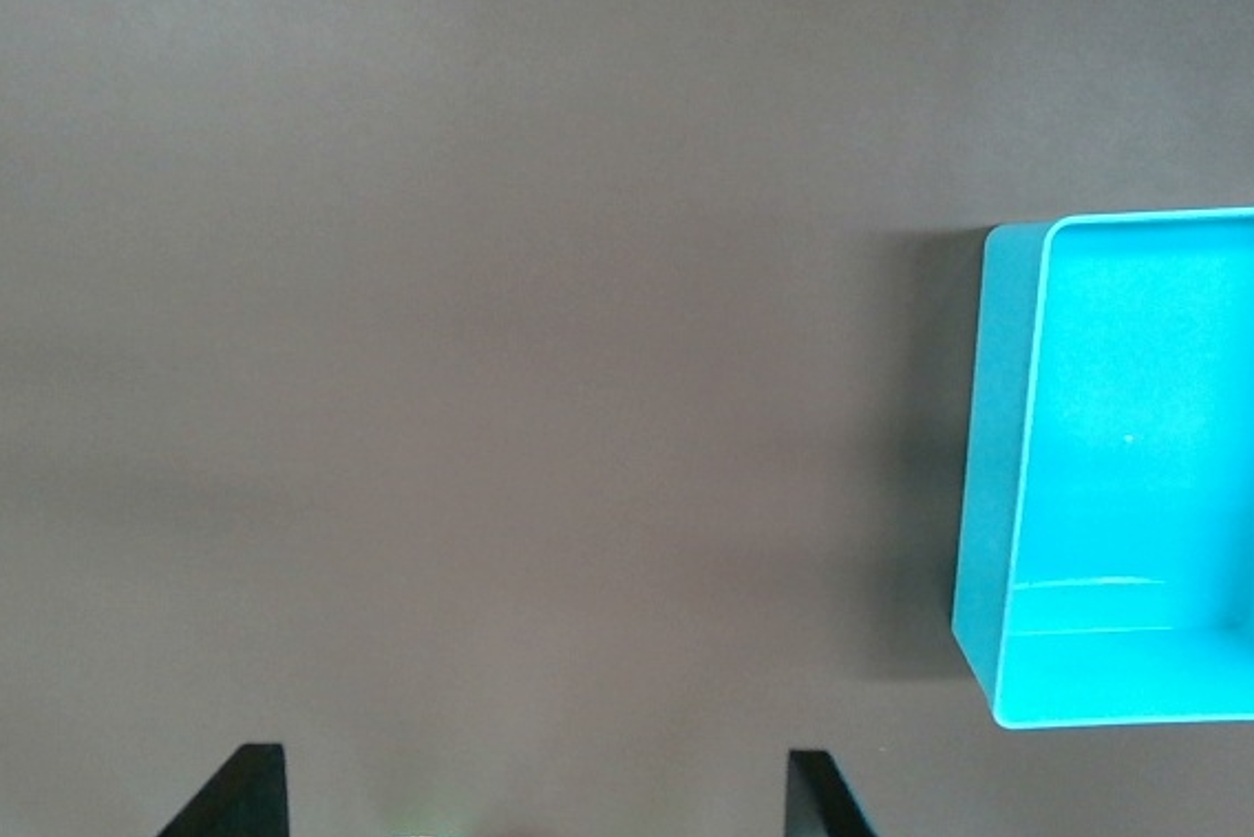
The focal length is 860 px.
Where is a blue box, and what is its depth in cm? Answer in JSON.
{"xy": [1129, 590], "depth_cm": 62.6}
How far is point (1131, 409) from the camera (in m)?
0.586
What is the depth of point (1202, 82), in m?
0.525
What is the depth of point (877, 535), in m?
0.620
